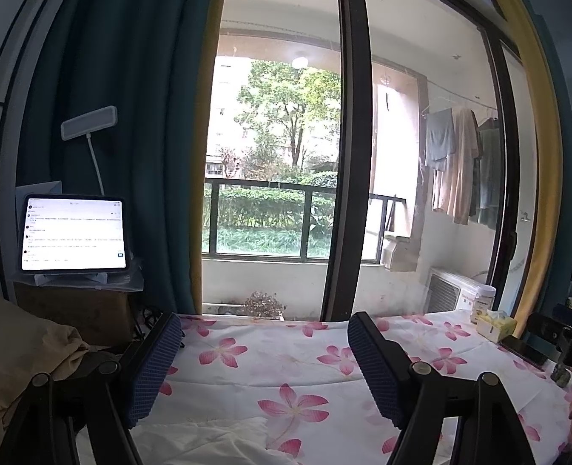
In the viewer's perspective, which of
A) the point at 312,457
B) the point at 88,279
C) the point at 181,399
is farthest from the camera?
the point at 88,279

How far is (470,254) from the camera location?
205.7cm

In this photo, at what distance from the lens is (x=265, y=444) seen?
9.88 inches

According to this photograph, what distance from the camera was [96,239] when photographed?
16.42 inches

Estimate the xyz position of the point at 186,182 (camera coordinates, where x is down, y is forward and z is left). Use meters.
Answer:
(-0.096, 0.466, 0.188)

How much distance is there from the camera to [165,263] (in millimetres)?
501

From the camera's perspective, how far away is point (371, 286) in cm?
221.8

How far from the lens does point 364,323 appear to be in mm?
101

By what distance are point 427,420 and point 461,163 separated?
5.477 ft

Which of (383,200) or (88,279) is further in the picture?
(383,200)

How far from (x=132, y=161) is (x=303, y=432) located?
56.2 centimetres

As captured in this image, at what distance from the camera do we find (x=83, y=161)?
0.430m

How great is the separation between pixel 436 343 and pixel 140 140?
78.9 centimetres

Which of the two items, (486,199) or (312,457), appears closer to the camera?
(312,457)

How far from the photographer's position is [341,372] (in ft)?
1.417

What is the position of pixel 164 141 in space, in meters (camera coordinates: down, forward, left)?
(-0.173, 0.432, 0.223)

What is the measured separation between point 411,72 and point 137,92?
2043 mm

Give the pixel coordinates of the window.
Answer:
[285, 187]
